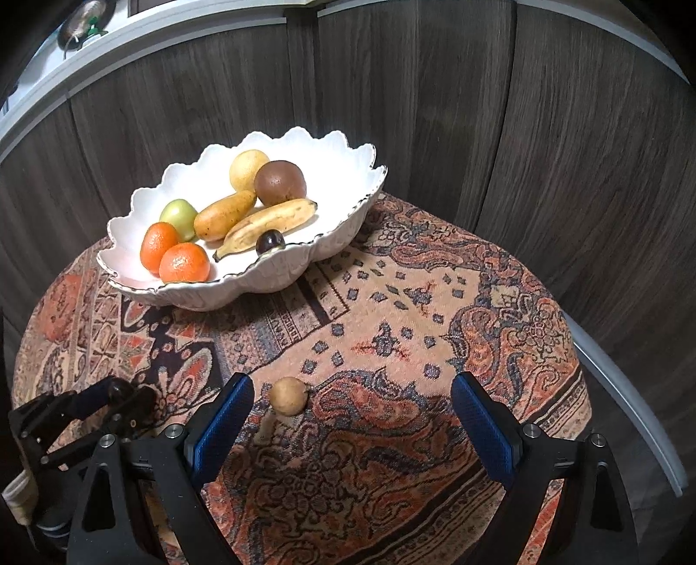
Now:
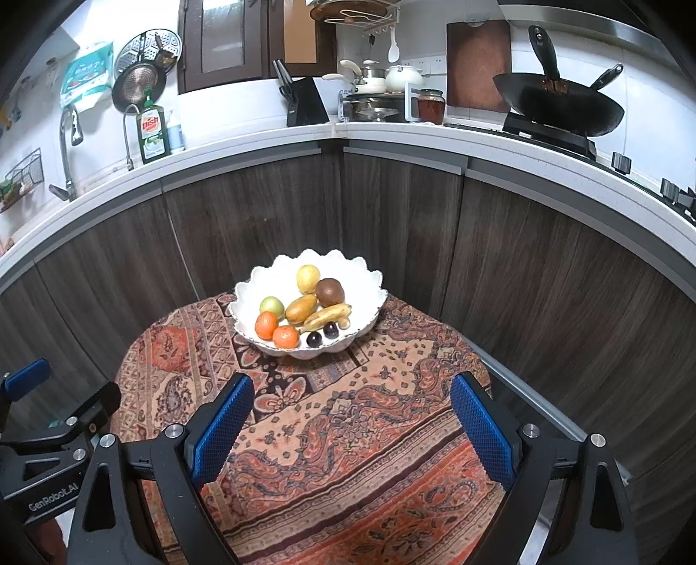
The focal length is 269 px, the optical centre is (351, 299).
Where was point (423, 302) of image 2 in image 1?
[444, 212]
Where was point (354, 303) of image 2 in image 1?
[324, 203]
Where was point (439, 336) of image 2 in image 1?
[487, 263]
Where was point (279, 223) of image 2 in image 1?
[223, 114]
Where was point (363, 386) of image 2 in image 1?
[332, 374]
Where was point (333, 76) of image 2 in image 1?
out of view
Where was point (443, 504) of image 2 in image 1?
out of view
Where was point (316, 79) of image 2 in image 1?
out of view
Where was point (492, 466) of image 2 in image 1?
on the gripper
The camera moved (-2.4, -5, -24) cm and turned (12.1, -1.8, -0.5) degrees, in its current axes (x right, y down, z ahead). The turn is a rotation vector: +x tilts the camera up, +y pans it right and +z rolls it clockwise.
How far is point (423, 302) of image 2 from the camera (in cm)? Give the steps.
In image 1: (444, 212)
Lens distortion: too large to triangulate
Depth by eye: about 58.4 cm
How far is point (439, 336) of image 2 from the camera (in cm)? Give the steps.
In image 1: (487, 263)
Lens distortion: too large to triangulate
Depth by eye: about 46.1 cm
